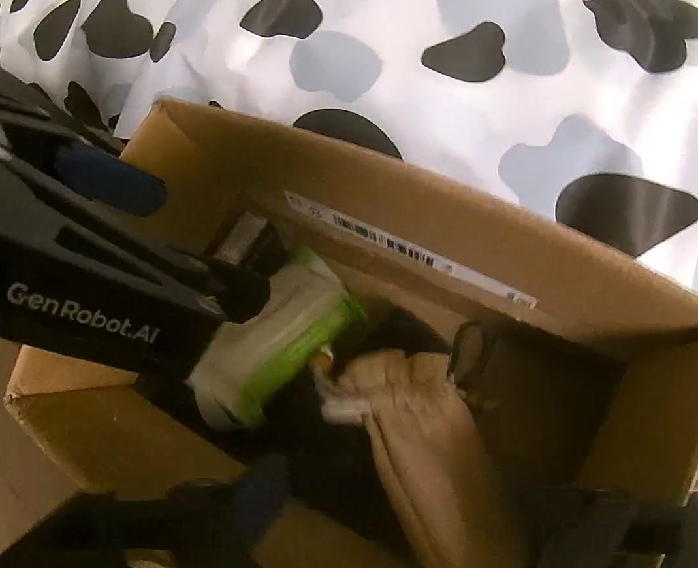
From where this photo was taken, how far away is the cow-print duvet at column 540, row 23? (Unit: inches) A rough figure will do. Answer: 8 in.
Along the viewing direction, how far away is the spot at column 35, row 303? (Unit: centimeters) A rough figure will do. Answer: 8 cm.
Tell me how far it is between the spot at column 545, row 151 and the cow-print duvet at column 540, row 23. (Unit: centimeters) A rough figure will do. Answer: 7 cm.
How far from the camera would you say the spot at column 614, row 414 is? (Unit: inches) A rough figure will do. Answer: 7 in.
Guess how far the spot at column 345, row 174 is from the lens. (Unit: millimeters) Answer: 194 mm.
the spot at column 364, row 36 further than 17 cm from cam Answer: Yes.
